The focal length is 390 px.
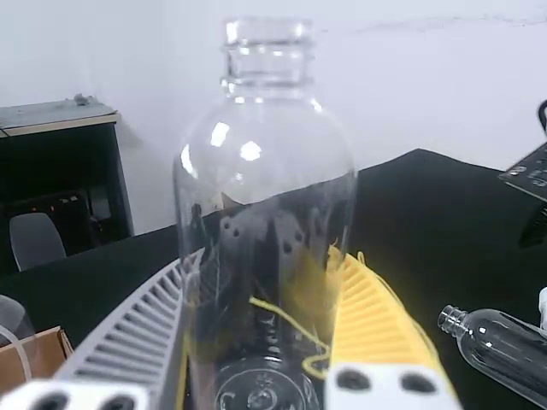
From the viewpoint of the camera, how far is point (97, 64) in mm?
1029

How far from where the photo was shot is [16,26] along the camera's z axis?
39.55 inches

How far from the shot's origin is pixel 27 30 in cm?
101.1

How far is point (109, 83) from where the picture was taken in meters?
1.04

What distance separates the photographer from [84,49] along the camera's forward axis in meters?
1.02

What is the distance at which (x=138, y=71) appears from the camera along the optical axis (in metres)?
1.00
